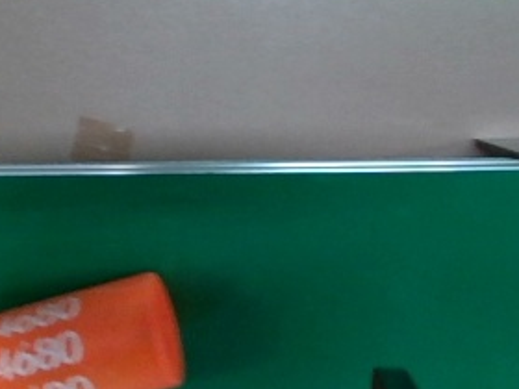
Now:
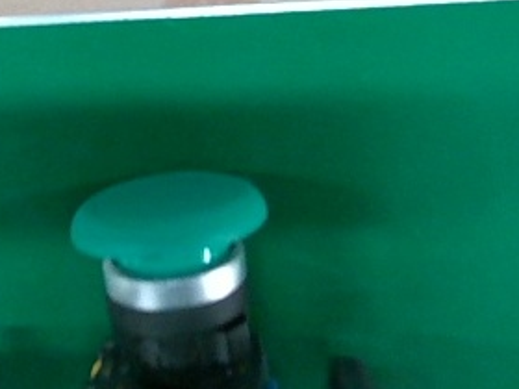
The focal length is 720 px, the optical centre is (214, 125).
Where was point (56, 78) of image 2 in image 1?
[8, 206]
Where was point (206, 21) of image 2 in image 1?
[88, 179]
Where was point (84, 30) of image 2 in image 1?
[24, 182]
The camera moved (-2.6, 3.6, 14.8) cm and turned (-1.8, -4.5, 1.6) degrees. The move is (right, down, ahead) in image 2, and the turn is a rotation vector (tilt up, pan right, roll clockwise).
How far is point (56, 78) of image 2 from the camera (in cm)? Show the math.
Match in image 1: (8, 206)
Lens distortion: small
Corrected for the turn = (8, 206) rotated by (1.8, 4.5, -1.6) degrees = (70, 187)
Parallax in y = 187 - 78 = 109 px
Pixels from centre = 187 - 125 = 62 px
Depth = (focal length · move down - pixels from centre · move ahead) / parallax = (720 · 3.6 - 62 · 14.8) / 109 = (2592 - 917.6) / 109 = 1674.4 / 109 = 15.4 cm
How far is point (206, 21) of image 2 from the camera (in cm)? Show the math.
Match in image 1: (88, 179)
Lens distortion: small
Corrected for the turn = (88, 179) rotated by (1.8, 4.5, -1.6) degrees = (147, 159)
Parallax in y = 159 - 21 = 138 px
Pixels from centre = 159 - 125 = 34 px
Depth = (focal length · move down - pixels from centre · move ahead) / parallax = (720 · 3.6 - 34 · 14.8) / 138 = (2592 - 503.2) / 138 = 2088.8 / 138 = 15.1 cm
